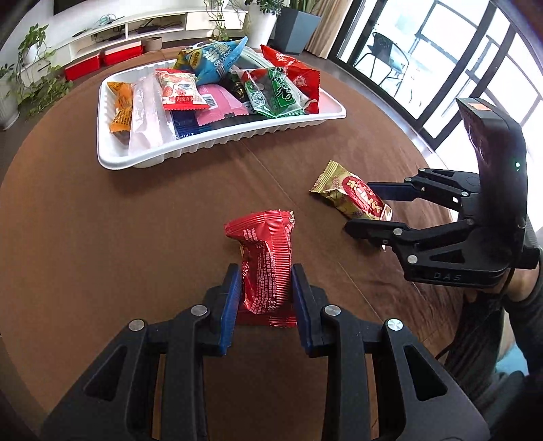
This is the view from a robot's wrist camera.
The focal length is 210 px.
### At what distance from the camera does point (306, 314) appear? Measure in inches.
3.1in

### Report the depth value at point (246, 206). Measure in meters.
0.155m

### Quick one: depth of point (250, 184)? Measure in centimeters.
16.6cm

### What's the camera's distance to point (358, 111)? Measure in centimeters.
29.5cm

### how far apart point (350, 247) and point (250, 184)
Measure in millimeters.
96mm

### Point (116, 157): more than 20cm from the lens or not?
no

